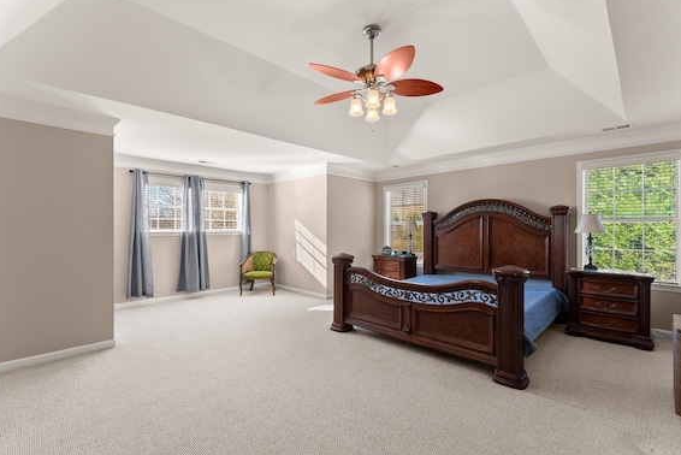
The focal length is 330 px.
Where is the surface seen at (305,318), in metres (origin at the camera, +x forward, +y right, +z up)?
(4.63, -0.49, -1.28)

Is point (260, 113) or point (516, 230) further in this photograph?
point (516, 230)

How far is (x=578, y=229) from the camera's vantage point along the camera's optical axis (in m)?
3.78

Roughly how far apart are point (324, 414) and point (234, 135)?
3.29m

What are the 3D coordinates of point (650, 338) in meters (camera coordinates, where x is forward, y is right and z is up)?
(3.25, 3.20, -1.15)

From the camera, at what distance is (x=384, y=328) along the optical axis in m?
3.59

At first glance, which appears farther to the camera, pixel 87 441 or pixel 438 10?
pixel 438 10

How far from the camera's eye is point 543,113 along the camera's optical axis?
3.83 m

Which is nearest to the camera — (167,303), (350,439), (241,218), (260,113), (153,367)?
(350,439)

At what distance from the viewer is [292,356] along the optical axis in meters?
3.25

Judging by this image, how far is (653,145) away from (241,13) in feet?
15.3

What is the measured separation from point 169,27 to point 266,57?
2.64 ft

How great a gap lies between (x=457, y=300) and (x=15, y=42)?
157 inches

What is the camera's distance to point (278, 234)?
22.9 feet

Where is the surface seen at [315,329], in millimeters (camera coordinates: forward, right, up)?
(4135, -302, -1283)

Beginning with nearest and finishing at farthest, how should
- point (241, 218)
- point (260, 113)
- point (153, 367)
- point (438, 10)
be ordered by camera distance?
point (438, 10)
point (153, 367)
point (260, 113)
point (241, 218)

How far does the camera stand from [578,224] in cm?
403

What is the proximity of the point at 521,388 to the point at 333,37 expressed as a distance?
3.24 meters

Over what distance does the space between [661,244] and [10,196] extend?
22.3 feet

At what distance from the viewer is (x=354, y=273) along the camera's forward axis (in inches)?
156

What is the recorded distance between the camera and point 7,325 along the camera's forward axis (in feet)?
10.1

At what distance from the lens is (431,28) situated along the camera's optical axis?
106 inches
